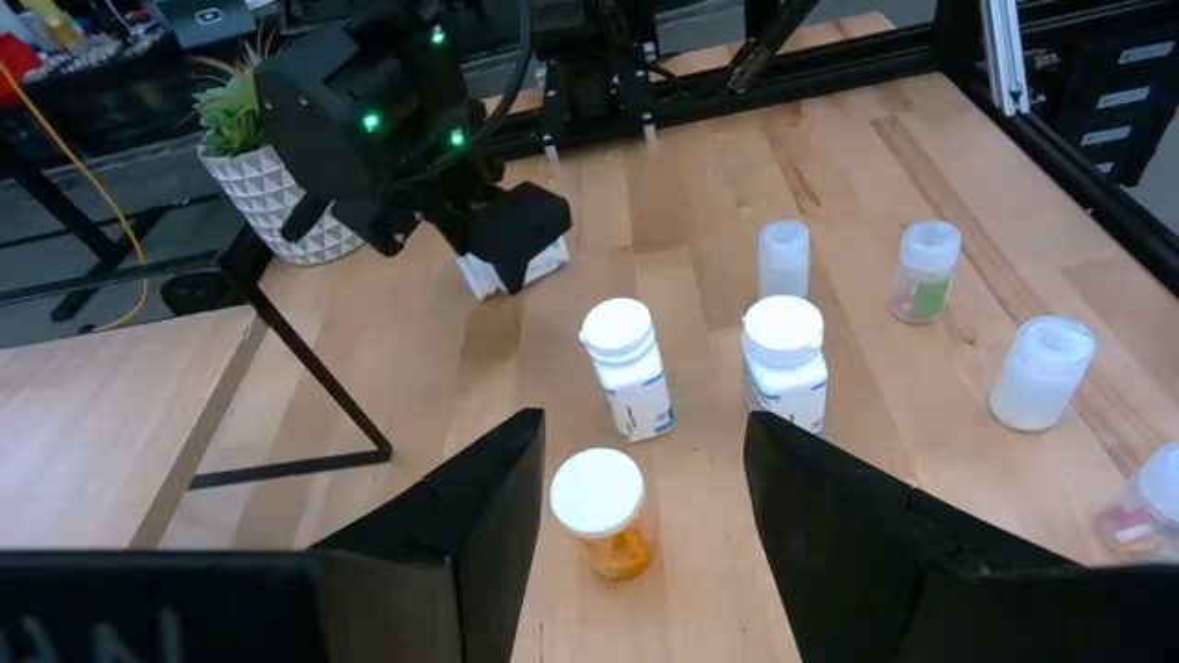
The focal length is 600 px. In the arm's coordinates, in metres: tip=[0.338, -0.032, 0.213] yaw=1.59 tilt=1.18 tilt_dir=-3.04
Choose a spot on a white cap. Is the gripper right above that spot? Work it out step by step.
White cap: at (595, 490)
Going straight down, the gripper lands: below the image
Gap right in the image ≈ -0.040 m
Gap up in the image ≈ 0.093 m
Image right, in the arm's axes = (cos(yaw), sin(yaw)) = (cos(1.59), sin(1.59)) = (-0.019, 1.000)
Image up, in the arm's axes = (-sin(yaw), cos(yaw)) = (-1.000, -0.019)
Move = gap right × image right + gap up × image up = -0.040 × (-0.019, 1.000) + 0.093 × (-1.000, -0.019) = (-0.092, -0.042) m
New position = tip + move = (0.338, -0.032) + (-0.092, -0.042) = (0.246, -0.074) m
Length of the move = √((-0.092)² + (-0.042)²) = 0.101 m
Lined up (within 0.02 m)? 0.101 ≥ 0.02, so no
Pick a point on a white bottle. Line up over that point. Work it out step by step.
White bottle: at (616, 334)
Going straight down, the gripper lands: below the image
Gap right in the image ≈ -0.025 m
Gap up in the image ≈ 0.175 m
Image right, in the arm's axes = (cos(yaw), sin(yaw)) = (cos(1.59), sin(1.59)) = (-0.019, 1.000)
Image up, in the arm's axes = (-sin(yaw), cos(yaw)) = (-1.000, -0.019)
Move = gap right × image right + gap up × image up = -0.025 × (-0.019, 1.000) + 0.175 × (-1.000, -0.019) = (-0.175, -0.028) m
New position = tip + move = (0.338, -0.032) + (-0.175, -0.028) = (0.163, -0.060) m
Length of the move = √((-0.175)² + (-0.028)²) = 0.177 m
Lined up before the move (within 0.02 m)? 0.177 ≥ 0.02, so no
